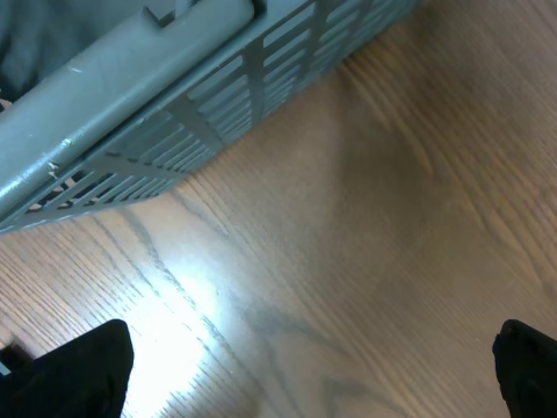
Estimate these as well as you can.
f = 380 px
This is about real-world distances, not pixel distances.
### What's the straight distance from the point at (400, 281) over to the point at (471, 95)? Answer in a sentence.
The real-world distance between the point at (400, 281) and the point at (471, 95) is approximately 19.8 cm.

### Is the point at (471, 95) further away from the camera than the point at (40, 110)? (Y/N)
Y

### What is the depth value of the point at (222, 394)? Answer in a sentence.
Along the camera's viewing axis, the point at (222, 394) is 35.2 cm out.

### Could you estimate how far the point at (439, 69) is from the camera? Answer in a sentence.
The distance from the camera to the point at (439, 69) is 36.0 cm.

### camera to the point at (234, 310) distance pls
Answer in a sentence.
The point at (234, 310) is at a depth of 35.4 cm.

